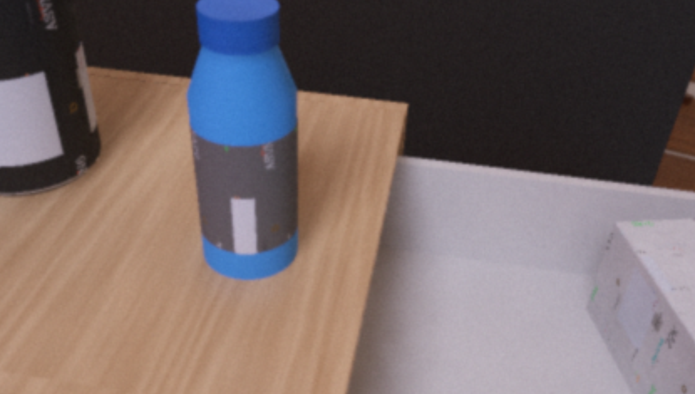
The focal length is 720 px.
- What is the depth value of the bottle at pixel (245, 138)? Roughly is fine.
- Roughly 0.28 metres from the viewpoint.
- Would the spot at (660, 198) be farther from the viewpoint than the spot at (149, 264)?
- yes
- checking depth order, the spot at (282, 69) or the spot at (12, 203) nearer the camera?
- That would be the spot at (282, 69).
- Estimate the real-world distance between the spot at (660, 198) and the bottle at pixel (245, 138). Roughly is fine.
- Best guess: 0.28 metres.
- At what distance from the camera does the spot at (133, 74) appear? Roughly is fine.
- The depth is 0.47 metres.
